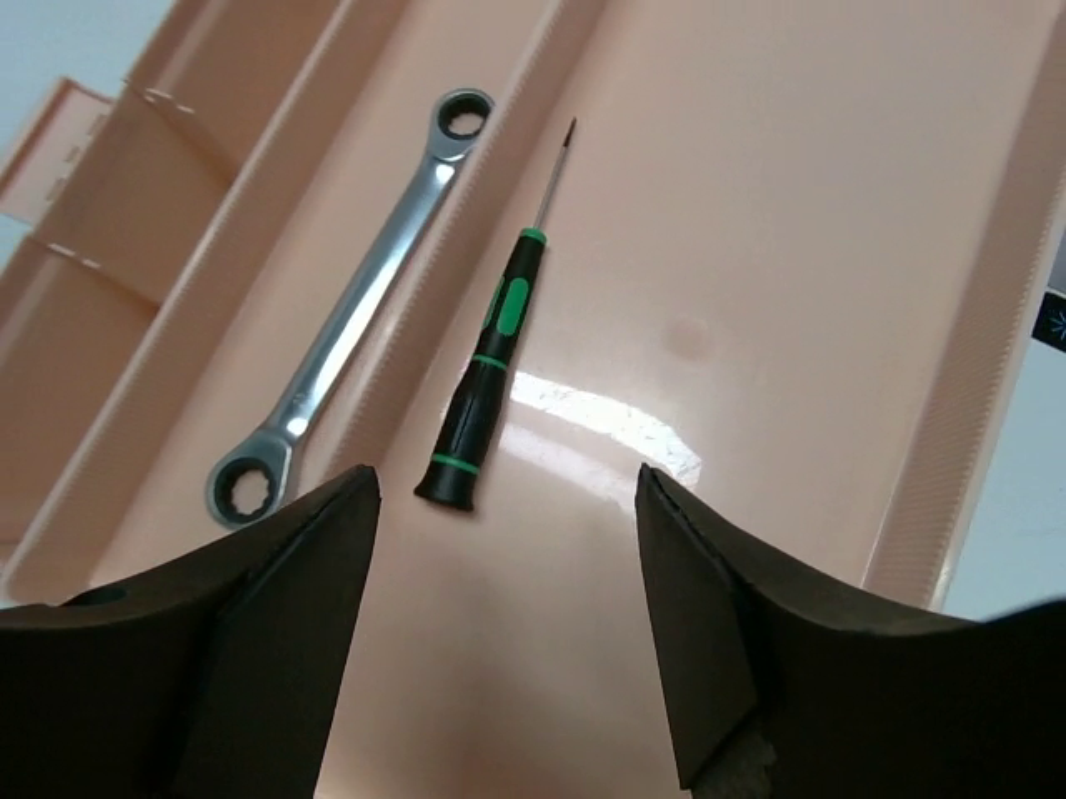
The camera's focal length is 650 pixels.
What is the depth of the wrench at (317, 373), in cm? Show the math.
Real span ≈ 22.9 cm
Edges: (224, 526), (487, 97)
Apparent span = √((487 - 224)² + (526 - 97)²) = 503 px
Depth = focal length · real span / apparent span = 650 · 22.9 / 503 = 29.6 cm
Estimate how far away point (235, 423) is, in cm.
29.4
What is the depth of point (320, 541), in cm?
11.1
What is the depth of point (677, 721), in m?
0.112
